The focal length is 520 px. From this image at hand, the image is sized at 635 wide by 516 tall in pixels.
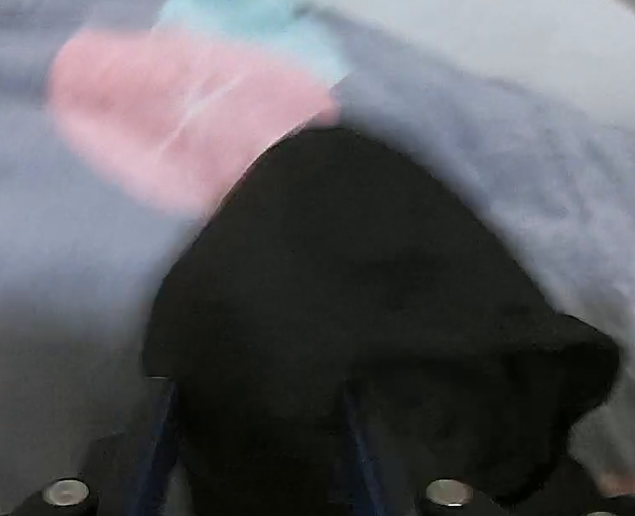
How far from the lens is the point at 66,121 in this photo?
0.970ft

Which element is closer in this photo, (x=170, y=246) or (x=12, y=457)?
(x=12, y=457)

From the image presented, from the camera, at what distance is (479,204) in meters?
0.41

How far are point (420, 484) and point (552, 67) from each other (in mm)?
614

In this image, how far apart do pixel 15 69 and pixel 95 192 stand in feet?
0.40

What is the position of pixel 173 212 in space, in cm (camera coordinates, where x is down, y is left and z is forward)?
(-2.6, 8.3, 29.4)

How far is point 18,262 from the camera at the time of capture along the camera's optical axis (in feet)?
0.76

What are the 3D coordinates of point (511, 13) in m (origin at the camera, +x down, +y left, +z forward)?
(-0.262, -0.216, 0.497)

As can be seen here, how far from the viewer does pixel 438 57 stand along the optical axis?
20.13 inches

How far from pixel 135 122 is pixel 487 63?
16.12 inches

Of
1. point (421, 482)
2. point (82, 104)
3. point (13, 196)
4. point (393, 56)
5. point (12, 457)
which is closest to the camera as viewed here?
point (421, 482)

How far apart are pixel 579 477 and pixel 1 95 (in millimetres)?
438

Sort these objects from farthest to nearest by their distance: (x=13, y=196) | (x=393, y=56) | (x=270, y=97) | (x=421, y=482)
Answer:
(x=393, y=56), (x=270, y=97), (x=13, y=196), (x=421, y=482)

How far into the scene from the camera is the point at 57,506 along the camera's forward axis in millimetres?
68

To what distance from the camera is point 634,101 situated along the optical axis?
630mm

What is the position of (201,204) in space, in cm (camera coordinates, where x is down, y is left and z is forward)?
(-3.2, 6.9, 30.7)

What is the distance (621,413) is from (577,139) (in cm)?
30.8

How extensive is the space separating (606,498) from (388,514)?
30.2 centimetres

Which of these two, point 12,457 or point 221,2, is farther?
point 221,2

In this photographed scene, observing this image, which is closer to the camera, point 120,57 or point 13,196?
point 13,196

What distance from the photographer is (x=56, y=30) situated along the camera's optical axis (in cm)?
32.4

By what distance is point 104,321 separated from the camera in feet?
0.77

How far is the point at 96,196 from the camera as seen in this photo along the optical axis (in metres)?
0.28
